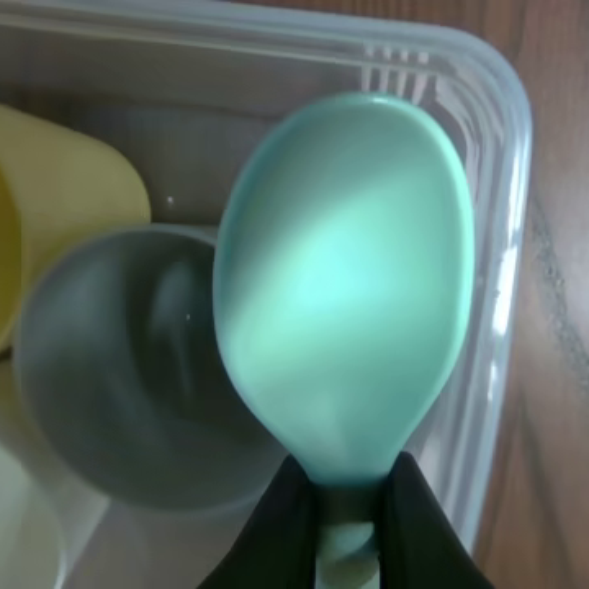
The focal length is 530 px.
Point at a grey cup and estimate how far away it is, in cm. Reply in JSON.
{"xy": [136, 409], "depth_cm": 15.5}
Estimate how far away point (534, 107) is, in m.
0.192
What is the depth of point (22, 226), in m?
0.128
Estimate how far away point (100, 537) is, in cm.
24.3
